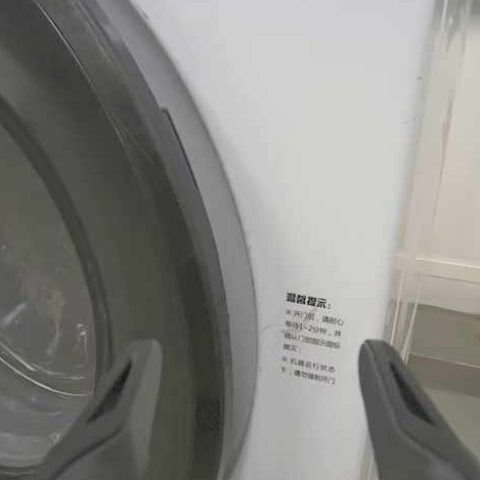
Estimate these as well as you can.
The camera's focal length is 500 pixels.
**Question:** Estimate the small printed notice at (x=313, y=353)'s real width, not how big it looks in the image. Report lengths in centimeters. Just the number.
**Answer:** 3.0

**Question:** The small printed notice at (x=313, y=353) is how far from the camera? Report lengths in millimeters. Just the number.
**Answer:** 244

